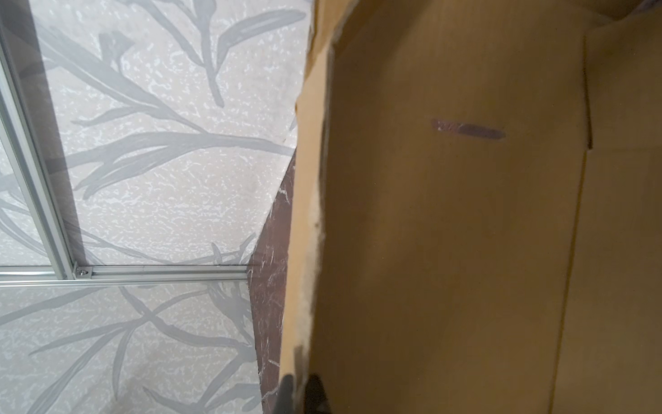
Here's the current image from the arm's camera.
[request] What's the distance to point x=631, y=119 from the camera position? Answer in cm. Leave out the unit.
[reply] 15.8
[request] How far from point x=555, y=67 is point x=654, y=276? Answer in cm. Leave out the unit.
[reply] 9.9
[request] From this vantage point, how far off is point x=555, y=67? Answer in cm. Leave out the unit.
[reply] 16.9
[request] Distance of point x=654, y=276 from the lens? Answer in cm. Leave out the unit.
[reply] 14.6
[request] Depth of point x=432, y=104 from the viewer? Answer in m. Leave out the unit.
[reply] 0.144
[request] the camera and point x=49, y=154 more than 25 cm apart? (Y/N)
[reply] Y
